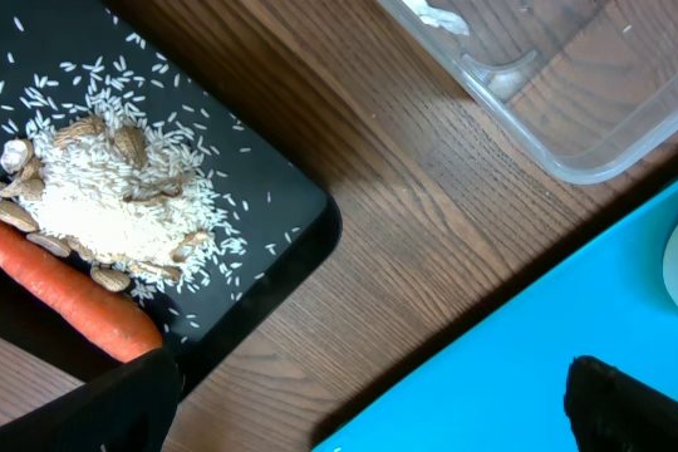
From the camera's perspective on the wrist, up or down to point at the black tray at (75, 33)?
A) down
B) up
B) up
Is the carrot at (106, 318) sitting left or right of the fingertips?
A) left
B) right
A) left
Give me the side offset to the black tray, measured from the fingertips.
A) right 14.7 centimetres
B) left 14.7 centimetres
B) left 14.7 centimetres
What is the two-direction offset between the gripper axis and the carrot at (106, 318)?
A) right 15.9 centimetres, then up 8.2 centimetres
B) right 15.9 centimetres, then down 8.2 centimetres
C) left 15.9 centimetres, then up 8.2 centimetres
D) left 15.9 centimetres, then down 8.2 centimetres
D) left 15.9 centimetres, then down 8.2 centimetres
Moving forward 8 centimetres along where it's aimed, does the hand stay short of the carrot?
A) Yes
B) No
A) Yes
